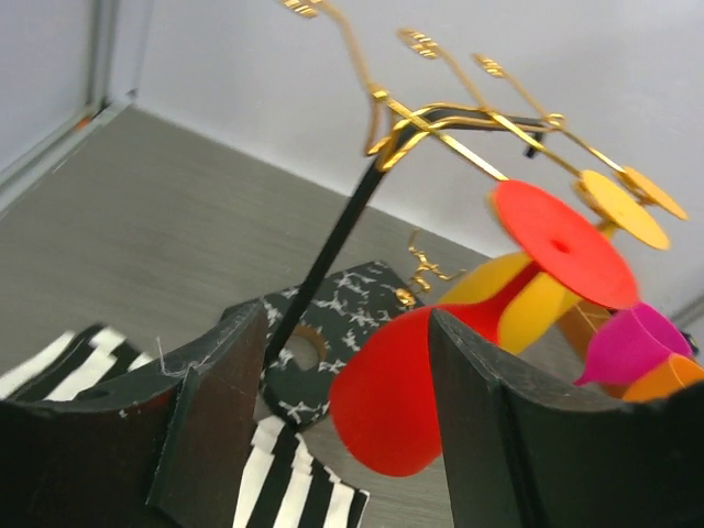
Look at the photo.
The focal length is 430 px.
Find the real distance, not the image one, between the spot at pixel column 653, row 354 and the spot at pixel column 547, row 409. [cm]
Straight line: 51.7 centimetres.
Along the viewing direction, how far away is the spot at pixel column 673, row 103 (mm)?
That's 647 millimetres.
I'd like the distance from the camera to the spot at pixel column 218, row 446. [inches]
It's roughly 3.9 inches from the lens.
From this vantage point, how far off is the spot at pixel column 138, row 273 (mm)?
About 428 millimetres.
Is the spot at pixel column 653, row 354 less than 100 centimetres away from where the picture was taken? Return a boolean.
true
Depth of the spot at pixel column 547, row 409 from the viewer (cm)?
It's 6.2 centimetres away.
